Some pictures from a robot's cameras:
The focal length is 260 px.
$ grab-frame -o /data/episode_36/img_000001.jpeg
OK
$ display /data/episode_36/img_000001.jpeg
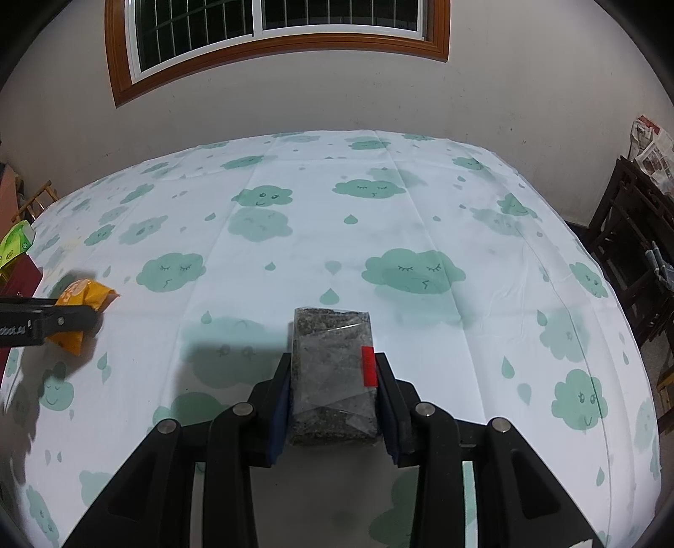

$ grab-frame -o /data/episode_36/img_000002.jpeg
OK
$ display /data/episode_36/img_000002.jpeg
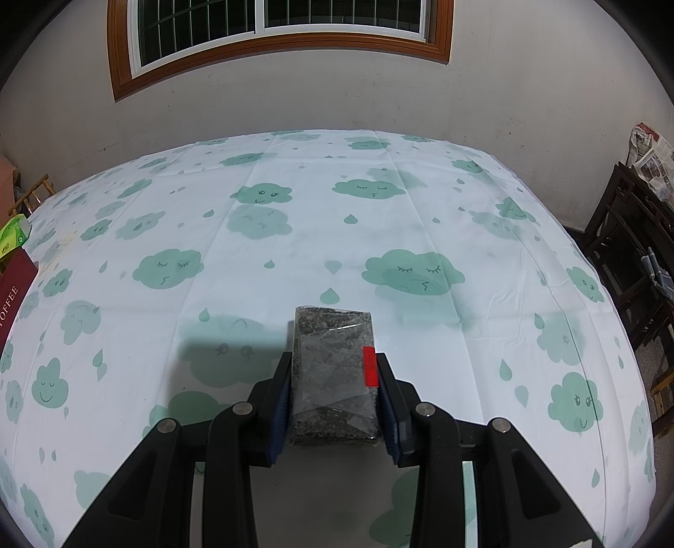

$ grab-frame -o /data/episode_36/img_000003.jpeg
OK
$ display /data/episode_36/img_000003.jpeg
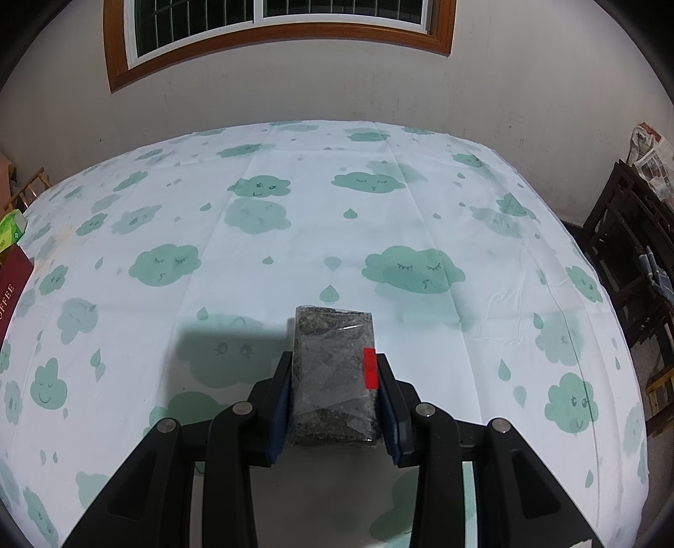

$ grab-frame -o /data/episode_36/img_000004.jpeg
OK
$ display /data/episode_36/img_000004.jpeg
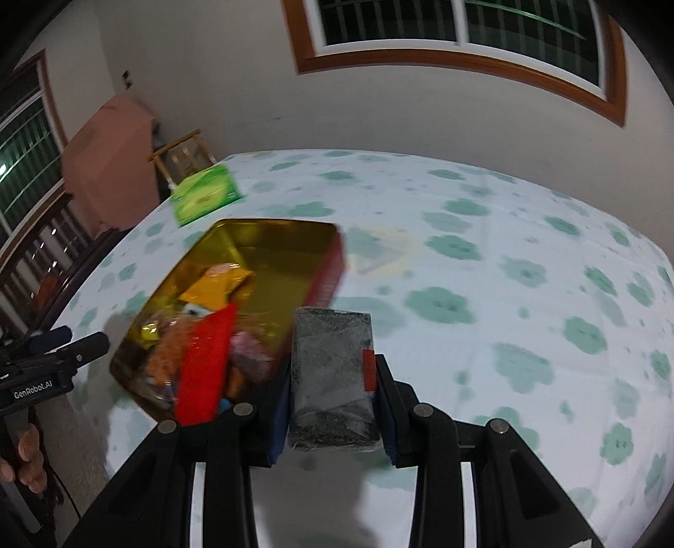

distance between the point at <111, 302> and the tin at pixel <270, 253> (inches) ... 12.1
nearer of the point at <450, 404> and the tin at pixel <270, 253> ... point at <450, 404>
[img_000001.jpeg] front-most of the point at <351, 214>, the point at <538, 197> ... point at <351, 214>
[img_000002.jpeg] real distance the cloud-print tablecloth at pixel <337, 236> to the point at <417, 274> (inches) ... 2.6
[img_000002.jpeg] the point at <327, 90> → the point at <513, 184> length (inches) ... 33.8
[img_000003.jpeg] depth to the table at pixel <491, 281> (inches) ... 6.6
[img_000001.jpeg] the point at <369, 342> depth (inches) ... 4.2
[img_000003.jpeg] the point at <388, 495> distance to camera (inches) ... 3.5
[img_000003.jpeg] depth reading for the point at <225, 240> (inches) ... 7.3
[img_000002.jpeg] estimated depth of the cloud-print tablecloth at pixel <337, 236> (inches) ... 7.7
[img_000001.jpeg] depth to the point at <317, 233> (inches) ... 7.9
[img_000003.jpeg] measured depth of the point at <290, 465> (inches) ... 3.8
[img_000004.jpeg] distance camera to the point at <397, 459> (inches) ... 2.5
